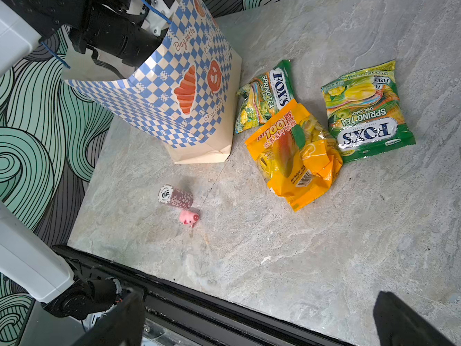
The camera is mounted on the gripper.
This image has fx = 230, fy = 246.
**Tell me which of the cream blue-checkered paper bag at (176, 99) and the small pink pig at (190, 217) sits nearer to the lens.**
cream blue-checkered paper bag

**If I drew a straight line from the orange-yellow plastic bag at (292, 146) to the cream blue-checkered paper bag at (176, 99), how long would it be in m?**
0.205

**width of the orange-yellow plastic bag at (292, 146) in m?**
0.166

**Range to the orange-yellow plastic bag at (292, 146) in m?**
0.412

